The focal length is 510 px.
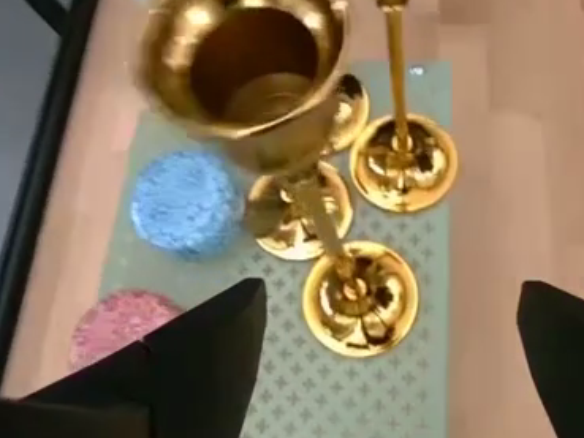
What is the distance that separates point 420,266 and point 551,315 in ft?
0.73

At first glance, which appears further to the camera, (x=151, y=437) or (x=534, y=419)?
(x=534, y=419)

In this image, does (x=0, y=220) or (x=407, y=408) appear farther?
(x=0, y=220)

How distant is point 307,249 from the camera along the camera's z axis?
0.32 meters

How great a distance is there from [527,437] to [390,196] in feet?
0.75

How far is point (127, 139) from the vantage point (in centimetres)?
54.4

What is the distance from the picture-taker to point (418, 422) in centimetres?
27.9

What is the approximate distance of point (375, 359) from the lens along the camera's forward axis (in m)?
0.30

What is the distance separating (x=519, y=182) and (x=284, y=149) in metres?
0.36

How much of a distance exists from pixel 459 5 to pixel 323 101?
1.479 ft

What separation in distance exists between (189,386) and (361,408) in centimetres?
24.0

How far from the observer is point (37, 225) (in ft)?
1.72

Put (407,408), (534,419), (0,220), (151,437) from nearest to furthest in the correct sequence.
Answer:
(151,437) < (407,408) < (534,419) < (0,220)

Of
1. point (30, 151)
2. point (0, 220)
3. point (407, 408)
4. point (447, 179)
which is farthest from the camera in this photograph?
point (0, 220)

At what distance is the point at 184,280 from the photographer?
1.099ft

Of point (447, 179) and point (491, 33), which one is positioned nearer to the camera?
point (447, 179)

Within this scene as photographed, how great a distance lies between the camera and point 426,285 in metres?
0.30

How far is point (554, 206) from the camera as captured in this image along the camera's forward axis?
43.6 cm

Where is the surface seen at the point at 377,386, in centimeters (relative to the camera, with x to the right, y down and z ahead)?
(4.9, 9.6, 29.1)

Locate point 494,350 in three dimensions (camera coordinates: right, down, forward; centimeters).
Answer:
(16.7, 10.8, 40.7)

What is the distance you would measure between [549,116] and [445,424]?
326 mm

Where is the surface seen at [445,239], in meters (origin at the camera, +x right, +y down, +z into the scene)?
(0.095, 0.013, 0.310)

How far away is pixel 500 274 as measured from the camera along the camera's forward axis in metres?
0.43
